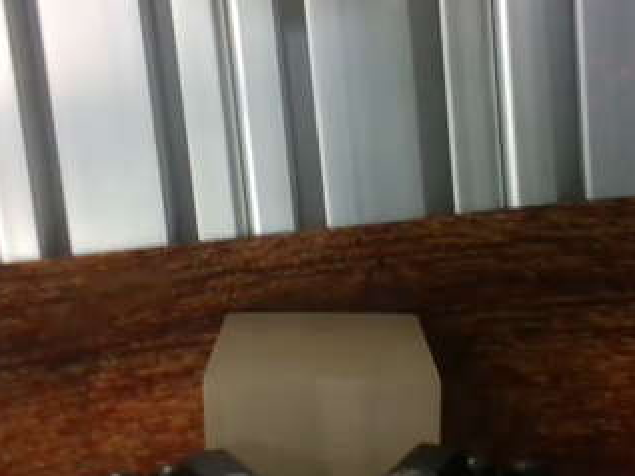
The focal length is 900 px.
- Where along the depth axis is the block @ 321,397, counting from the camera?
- 7.4 in
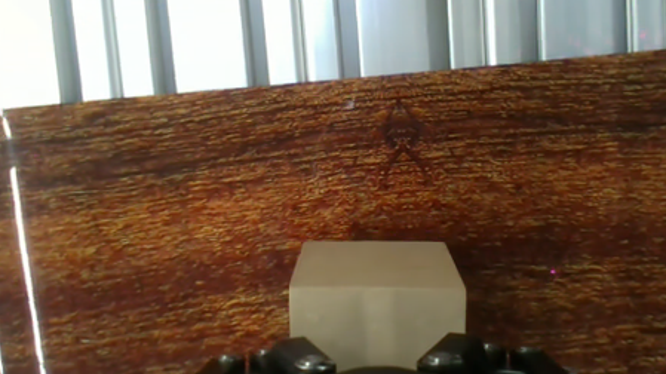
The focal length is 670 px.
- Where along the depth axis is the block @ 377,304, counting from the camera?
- 7.8 in
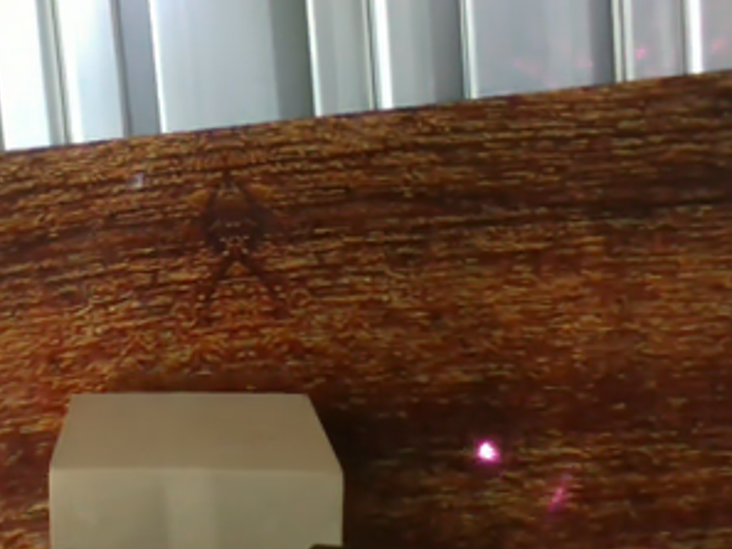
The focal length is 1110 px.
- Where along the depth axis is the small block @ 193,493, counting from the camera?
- 7.6 in
